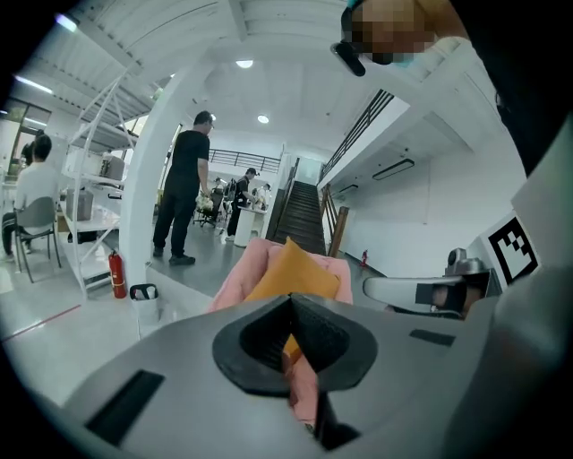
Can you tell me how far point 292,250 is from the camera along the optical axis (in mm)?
678

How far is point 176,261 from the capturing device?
1251mm

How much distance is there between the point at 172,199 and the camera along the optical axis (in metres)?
1.220

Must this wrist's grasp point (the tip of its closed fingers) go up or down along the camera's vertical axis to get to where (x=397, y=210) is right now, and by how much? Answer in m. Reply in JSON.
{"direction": "up", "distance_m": 0.520}

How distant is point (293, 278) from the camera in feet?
1.969

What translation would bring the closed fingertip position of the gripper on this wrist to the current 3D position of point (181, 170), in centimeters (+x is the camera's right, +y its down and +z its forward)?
(-114.8, -68.6, 105.7)

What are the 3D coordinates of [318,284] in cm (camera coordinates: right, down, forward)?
(14.8, 26.8, 63.1)

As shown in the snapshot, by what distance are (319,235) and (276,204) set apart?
5.086ft

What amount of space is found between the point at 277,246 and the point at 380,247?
10.980 feet

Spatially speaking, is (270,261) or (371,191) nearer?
(270,261)

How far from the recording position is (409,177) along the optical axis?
2.351m

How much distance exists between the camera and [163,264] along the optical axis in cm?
112.6

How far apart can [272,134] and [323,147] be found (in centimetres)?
287.3

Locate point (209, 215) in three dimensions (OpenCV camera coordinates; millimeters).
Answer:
(-2214, -401, 3493)

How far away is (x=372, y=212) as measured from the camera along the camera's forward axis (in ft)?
12.092

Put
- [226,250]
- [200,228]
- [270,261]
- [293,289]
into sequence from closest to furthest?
[293,289], [270,261], [226,250], [200,228]

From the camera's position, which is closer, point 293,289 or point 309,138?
point 293,289

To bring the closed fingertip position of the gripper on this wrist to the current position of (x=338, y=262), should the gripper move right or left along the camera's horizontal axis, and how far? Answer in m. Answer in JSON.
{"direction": "right", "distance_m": 0.319}

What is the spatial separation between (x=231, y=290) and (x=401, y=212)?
3538mm

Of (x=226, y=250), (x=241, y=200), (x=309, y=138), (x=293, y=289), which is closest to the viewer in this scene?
(x=293, y=289)

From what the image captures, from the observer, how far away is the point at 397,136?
5.685 ft

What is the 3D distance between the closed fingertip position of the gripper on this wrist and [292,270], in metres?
0.527

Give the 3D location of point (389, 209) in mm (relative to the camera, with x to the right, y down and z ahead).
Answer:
(2596, -525, 2979)

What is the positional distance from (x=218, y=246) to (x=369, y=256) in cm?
379.1

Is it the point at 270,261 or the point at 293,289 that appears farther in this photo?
the point at 270,261

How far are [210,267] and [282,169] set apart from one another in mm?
2323

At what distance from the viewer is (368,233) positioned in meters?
3.759
